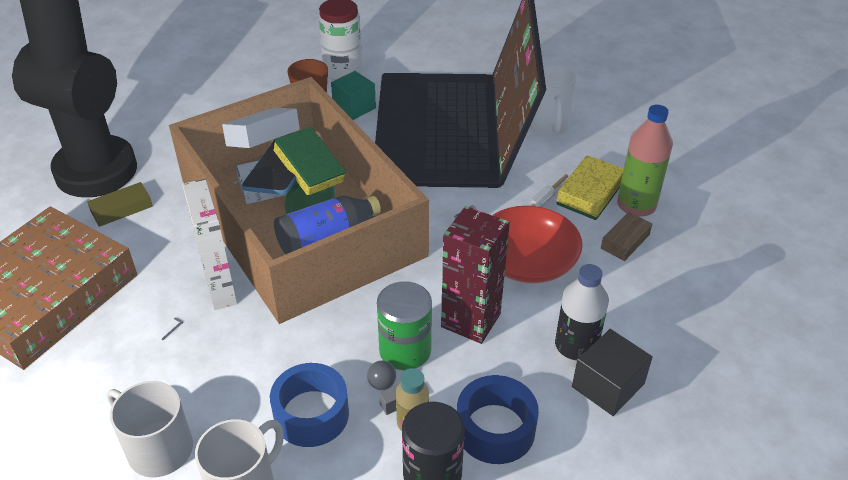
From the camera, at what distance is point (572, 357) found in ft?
3.973

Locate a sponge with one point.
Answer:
(309,160)

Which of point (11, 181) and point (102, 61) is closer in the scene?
point (102, 61)

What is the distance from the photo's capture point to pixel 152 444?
1.050 meters

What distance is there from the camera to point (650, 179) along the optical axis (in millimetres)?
1389

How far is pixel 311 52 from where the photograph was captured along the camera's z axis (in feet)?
5.894

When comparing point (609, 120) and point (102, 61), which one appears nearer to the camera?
point (102, 61)

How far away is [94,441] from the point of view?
3.725 ft

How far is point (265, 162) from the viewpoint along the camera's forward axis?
1.386 metres

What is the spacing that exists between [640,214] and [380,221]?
457mm

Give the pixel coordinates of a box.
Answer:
(611, 371)

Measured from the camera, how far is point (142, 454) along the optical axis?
3.482 ft

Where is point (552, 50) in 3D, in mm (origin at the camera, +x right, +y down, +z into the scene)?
(265, -391, 1805)

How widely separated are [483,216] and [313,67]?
61.5 cm

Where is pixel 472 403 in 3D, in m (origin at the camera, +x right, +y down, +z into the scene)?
(0.064, 0.215, 1.149)

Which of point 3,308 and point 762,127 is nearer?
point 3,308

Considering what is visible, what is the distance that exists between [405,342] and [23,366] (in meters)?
0.534

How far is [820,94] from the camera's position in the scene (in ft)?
5.564

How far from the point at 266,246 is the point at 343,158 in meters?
0.223
